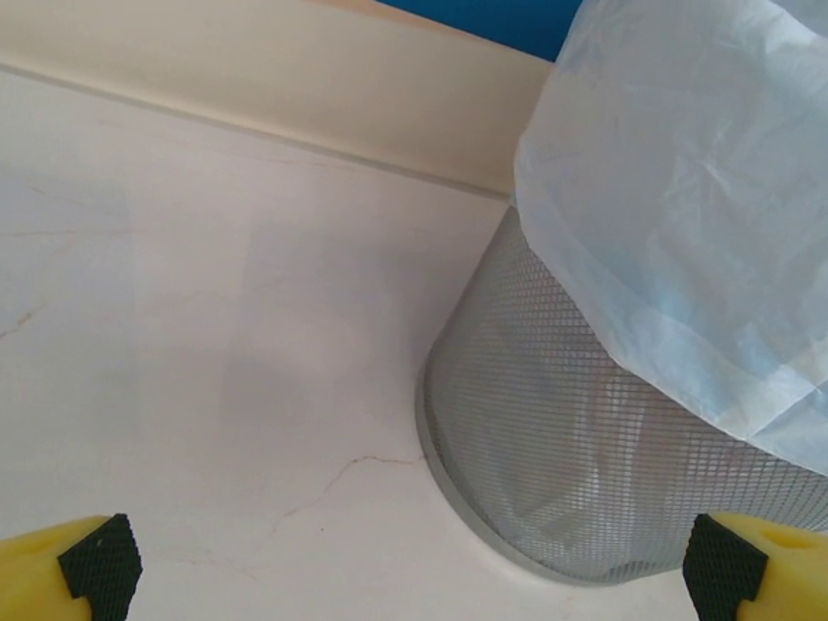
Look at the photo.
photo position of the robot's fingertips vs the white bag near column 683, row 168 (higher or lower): lower
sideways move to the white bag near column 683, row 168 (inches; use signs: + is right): 2.9
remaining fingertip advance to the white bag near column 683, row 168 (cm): 8.2
